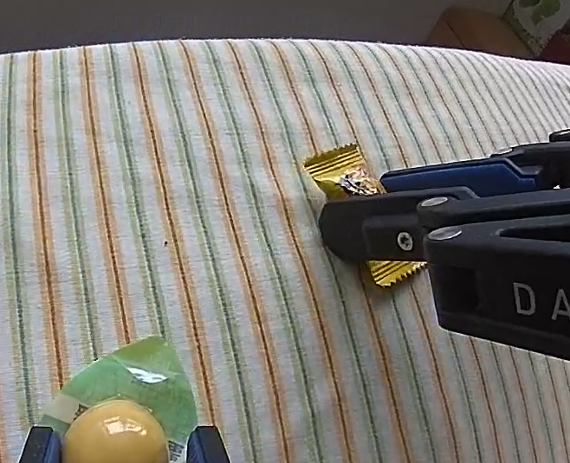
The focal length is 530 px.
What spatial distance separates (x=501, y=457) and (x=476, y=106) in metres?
0.155

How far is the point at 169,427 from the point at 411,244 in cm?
7.5

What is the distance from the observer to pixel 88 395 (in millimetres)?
117

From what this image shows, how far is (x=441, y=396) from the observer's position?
6.18 inches

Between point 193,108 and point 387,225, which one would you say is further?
point 193,108

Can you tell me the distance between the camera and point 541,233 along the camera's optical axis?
0.085 metres

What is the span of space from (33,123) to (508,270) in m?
0.145

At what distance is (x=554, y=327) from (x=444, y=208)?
40 mm

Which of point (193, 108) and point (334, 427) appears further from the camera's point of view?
point (193, 108)

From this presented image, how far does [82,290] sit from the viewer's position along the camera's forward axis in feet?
0.443

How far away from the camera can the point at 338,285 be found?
0.534 ft

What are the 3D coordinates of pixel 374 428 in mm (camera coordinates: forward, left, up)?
(144, -28, -54)

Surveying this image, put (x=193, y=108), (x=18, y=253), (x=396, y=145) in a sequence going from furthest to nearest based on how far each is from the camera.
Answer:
1. (x=396, y=145)
2. (x=193, y=108)
3. (x=18, y=253)

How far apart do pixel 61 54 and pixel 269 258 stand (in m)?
0.107

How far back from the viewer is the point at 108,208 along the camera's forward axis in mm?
150

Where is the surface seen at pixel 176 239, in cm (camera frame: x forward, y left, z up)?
(15.2, 3.1, -0.2)

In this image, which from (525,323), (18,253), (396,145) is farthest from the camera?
(396,145)

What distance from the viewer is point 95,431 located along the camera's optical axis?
0.330ft

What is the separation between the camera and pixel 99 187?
153mm

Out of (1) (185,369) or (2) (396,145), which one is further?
(2) (396,145)

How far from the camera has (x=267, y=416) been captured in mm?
135

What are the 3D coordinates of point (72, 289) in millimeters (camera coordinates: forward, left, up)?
(134, 57, -15)

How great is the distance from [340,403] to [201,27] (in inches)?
25.88
